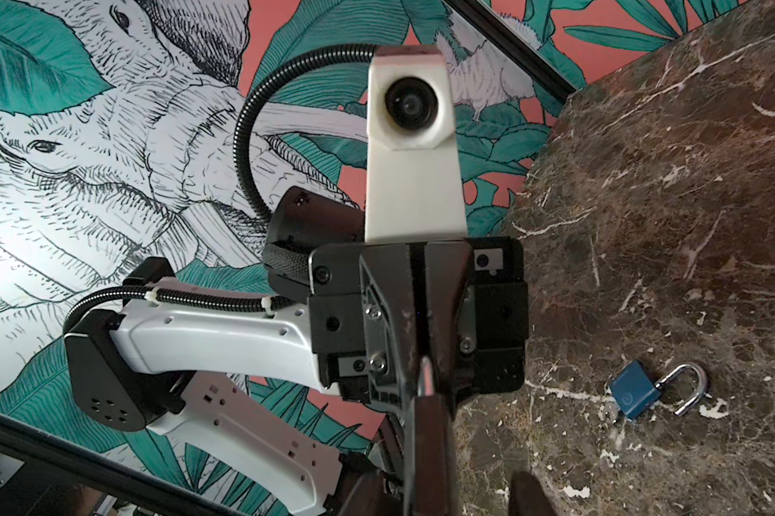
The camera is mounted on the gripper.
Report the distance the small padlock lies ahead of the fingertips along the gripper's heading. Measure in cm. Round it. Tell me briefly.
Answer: Approx. 21 cm.
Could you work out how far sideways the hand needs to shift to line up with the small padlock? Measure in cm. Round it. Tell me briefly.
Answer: 17 cm to the right, approximately.
